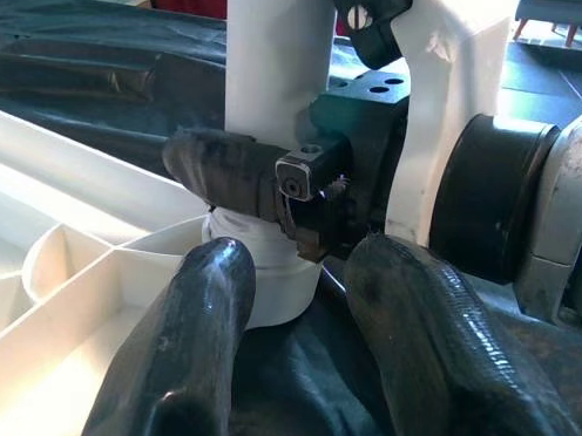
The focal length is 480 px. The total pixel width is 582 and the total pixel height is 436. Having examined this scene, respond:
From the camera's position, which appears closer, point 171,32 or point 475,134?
point 475,134

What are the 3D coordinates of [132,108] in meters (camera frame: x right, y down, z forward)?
(-0.110, -0.076, 0.327)

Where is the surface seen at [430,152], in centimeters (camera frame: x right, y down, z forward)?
(3.3, -1.5, 11.4)

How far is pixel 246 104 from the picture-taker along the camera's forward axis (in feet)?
0.501

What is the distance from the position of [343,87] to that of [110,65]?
28.5cm

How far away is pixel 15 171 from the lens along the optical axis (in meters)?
0.250

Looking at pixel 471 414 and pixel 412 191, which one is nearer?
pixel 471 414

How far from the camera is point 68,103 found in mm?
322

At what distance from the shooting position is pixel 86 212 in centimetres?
23.1

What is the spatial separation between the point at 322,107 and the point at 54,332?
113 mm

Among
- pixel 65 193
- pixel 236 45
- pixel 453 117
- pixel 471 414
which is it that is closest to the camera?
pixel 471 414

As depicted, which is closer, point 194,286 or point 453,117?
point 194,286

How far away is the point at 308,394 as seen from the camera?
16.8 centimetres

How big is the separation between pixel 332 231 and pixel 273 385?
2.55 inches

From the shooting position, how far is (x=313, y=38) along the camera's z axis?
0.464ft

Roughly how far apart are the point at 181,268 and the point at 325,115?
0.239 feet

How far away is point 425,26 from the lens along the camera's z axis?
0.107m

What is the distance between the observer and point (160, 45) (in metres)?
0.410

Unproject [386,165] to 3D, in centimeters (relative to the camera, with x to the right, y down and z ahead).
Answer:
(2.5, -1.4, 12.8)

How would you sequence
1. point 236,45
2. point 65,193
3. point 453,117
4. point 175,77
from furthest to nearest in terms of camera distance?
point 175,77
point 65,193
point 236,45
point 453,117

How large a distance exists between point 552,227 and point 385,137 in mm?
44

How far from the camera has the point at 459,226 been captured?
115 millimetres

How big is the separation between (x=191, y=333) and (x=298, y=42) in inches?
4.06
